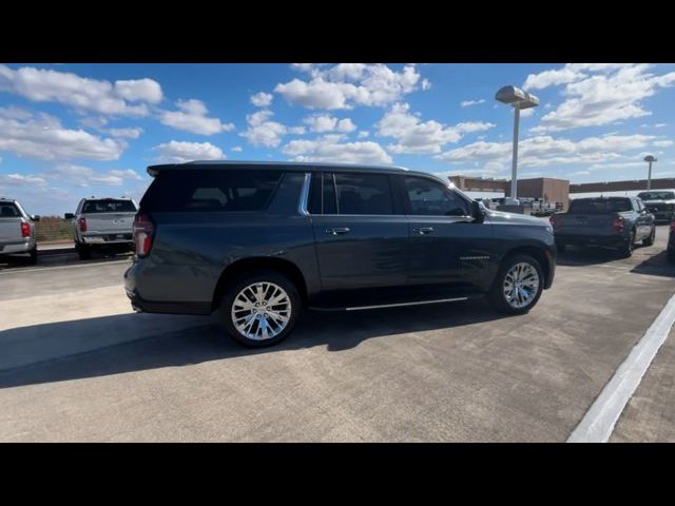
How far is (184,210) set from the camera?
3.68 metres

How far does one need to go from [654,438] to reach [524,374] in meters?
0.96

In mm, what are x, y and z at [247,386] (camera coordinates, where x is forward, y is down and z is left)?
(3059, 1112, 751)

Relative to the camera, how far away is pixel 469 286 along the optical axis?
4789 mm

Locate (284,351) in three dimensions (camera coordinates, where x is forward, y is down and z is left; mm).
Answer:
(3805, 1022, 552)

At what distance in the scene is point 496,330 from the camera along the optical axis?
439 cm

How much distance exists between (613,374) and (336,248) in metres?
2.82

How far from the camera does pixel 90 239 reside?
32.7 ft

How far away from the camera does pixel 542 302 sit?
221 inches

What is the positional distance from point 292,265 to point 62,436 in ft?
7.59

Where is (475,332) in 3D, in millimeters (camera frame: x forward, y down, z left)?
(4316, 936, -1619)

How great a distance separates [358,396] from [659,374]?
270 centimetres

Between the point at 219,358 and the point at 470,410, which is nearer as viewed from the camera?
the point at 470,410

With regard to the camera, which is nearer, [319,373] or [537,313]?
[319,373]

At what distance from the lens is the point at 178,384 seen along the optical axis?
310 cm

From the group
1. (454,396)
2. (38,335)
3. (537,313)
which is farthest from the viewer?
(537,313)

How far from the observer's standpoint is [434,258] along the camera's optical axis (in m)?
4.52

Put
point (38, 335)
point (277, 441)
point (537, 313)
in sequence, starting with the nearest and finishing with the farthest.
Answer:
1. point (277, 441)
2. point (38, 335)
3. point (537, 313)

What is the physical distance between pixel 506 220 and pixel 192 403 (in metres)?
4.36

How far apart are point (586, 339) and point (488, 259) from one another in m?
1.39

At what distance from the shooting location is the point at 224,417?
260 centimetres

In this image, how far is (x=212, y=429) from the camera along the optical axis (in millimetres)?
2465
